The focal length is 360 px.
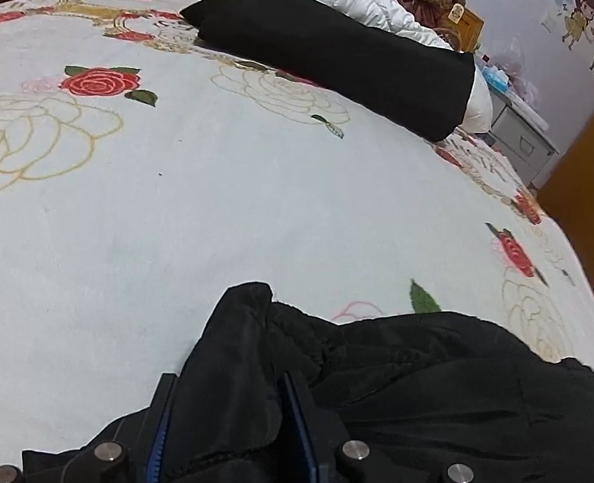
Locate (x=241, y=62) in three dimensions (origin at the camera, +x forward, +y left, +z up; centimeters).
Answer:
(50.4, 7.4, 28.1)

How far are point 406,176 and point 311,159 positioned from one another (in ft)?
0.518

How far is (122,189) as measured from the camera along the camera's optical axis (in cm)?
20.6

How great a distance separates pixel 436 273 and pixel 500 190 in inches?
20.62

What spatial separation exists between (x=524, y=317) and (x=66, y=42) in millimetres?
686

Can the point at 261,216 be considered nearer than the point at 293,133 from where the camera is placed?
Yes

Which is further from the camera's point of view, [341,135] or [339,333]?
[341,135]

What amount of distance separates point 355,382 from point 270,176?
185 millimetres

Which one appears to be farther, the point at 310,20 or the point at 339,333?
the point at 310,20

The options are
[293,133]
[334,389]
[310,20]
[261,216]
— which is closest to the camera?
[334,389]

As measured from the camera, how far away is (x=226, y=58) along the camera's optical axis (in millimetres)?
498

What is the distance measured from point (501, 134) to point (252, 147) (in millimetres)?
1292

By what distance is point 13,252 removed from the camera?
141 mm

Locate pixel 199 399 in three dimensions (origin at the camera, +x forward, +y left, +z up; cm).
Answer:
(10.6, 3.1, -5.2)

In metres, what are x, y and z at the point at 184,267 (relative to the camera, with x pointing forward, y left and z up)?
(0.185, 0.060, -0.013)

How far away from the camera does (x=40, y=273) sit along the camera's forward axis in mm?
141

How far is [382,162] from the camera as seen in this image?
0.428 m

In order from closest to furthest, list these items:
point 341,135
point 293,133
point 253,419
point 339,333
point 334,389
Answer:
point 253,419, point 334,389, point 339,333, point 293,133, point 341,135

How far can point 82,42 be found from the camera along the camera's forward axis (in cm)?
38.6

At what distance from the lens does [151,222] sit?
197mm

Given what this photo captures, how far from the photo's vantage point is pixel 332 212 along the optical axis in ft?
0.950

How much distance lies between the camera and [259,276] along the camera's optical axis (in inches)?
8.03

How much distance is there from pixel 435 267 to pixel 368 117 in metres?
0.323
